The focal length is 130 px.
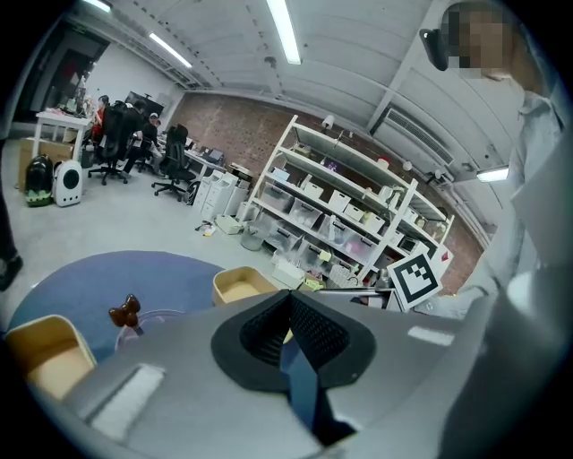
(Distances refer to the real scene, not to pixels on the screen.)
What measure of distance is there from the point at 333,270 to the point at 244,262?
3.442ft

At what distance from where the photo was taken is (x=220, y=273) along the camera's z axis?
22.9 cm

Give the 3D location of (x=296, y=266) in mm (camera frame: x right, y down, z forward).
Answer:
(109, 536, 1737)

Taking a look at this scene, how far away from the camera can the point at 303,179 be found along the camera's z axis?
2002mm

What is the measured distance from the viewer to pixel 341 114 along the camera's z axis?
6.932 ft

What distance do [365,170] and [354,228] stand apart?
947mm

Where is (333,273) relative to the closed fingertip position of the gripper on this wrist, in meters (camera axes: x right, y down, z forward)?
(0.535, 0.525, 1.433)

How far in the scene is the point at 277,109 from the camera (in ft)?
7.53

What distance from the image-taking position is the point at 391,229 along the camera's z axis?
62.72 inches

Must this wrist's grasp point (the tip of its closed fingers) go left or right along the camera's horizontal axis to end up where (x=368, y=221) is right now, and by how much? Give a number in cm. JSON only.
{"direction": "right", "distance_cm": 109.8}

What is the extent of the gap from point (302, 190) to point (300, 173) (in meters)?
0.66

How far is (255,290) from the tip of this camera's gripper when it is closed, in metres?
0.22

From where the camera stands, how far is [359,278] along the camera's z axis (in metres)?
1.73

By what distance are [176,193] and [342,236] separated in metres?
2.64

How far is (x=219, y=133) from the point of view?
8.453ft

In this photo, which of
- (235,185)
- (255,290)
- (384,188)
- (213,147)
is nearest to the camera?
(255,290)

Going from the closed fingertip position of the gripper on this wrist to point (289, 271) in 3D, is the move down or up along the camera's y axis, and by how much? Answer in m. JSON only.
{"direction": "down", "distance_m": 0.508}

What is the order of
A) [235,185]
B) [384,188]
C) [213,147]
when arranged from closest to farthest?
[384,188] < [235,185] < [213,147]

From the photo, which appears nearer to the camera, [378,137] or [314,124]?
[378,137]

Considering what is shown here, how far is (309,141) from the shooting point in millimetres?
2001

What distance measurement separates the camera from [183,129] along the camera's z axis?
1.61m

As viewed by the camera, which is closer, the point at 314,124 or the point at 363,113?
the point at 363,113

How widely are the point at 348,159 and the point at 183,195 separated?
2.75 m

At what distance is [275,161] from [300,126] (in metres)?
0.84

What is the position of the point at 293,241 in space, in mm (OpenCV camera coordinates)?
(62, 205, 1770)

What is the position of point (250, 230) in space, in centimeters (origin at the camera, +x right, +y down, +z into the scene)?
(-47.2, 6.0, 163.6)
